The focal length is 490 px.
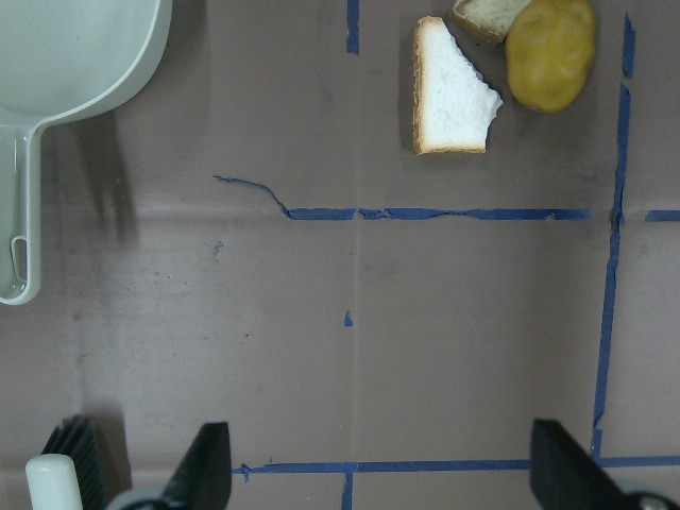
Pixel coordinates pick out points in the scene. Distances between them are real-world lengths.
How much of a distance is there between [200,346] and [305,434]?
0.127m

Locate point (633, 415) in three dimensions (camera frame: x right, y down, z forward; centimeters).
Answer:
(27.8, 15.4, 47.0)

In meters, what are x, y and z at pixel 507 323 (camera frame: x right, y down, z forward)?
(0.151, 0.063, 0.452)

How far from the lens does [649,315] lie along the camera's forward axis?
0.455 meters

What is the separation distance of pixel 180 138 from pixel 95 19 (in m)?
0.115

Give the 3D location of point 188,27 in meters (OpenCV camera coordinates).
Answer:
(-0.126, -0.188, 0.406)

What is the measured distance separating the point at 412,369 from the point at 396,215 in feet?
0.469

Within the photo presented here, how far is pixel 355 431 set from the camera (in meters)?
0.463

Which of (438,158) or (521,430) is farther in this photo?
(521,430)

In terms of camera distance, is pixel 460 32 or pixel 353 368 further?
pixel 353 368

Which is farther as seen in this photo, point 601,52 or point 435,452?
point 435,452

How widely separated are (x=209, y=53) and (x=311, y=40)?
0.085 meters

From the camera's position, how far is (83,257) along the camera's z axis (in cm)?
43.1

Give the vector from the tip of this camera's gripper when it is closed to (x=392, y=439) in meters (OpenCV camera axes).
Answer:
(0.036, 0.116, 0.305)

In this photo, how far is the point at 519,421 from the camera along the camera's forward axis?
1.531 feet

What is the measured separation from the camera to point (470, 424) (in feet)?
1.527

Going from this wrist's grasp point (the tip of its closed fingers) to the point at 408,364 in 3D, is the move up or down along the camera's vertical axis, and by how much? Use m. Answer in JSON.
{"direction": "down", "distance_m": 0.043}

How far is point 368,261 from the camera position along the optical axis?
439 millimetres

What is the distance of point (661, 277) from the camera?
1.477 ft

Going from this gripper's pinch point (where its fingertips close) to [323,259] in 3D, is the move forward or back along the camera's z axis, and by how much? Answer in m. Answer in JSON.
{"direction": "forward", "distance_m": 0.278}

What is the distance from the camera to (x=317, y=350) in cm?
45.0

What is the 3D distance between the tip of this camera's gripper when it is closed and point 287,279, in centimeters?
28.8

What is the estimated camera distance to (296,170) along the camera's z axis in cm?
42.6

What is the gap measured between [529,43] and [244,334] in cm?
33.5

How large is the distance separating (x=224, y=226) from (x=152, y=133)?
9.8cm
